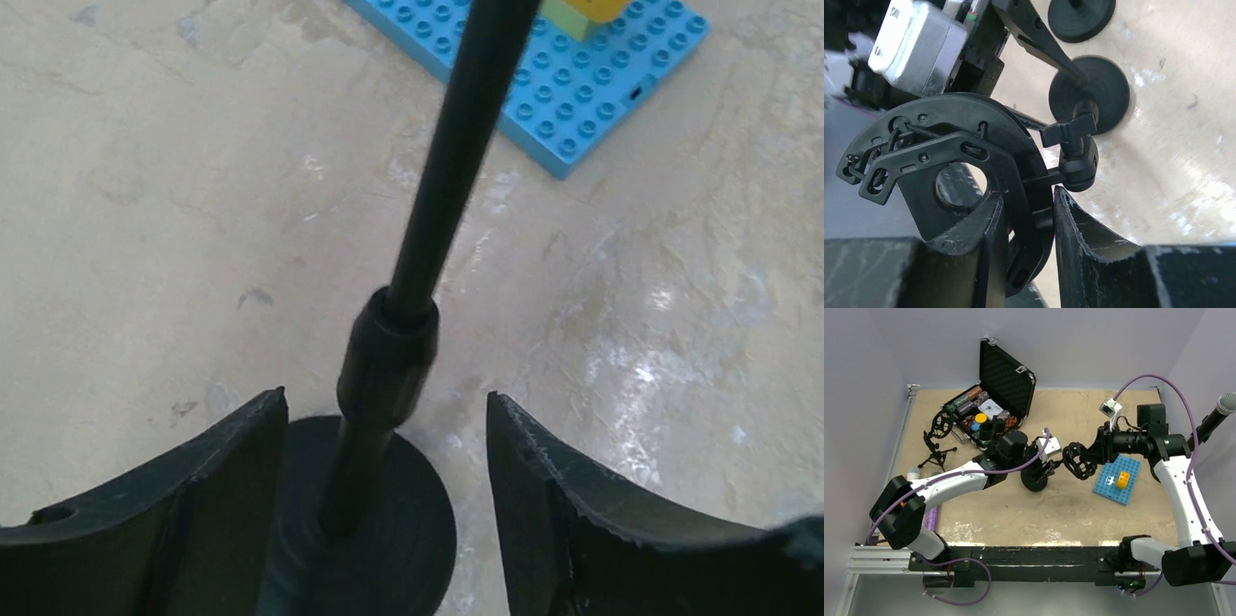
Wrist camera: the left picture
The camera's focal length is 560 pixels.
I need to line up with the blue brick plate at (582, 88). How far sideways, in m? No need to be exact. 0.10 meters to the right
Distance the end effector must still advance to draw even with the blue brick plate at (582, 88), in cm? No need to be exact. 22 centimeters
